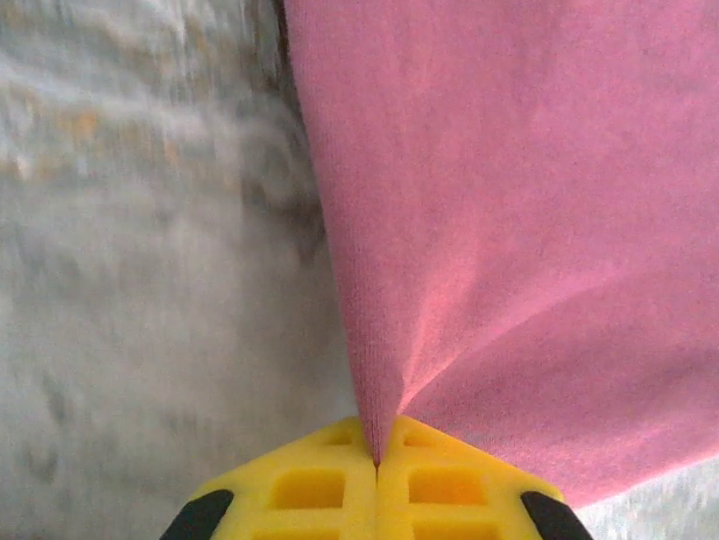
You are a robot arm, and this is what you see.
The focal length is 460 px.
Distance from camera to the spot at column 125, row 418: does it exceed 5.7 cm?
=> Yes.
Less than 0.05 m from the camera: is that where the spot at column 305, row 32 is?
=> No.
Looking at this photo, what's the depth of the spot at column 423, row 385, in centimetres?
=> 11.7 cm.
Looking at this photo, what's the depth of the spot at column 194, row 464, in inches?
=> 3.8 in.
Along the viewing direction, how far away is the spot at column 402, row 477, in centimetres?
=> 6.8 cm.
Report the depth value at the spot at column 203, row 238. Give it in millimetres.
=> 95 mm.
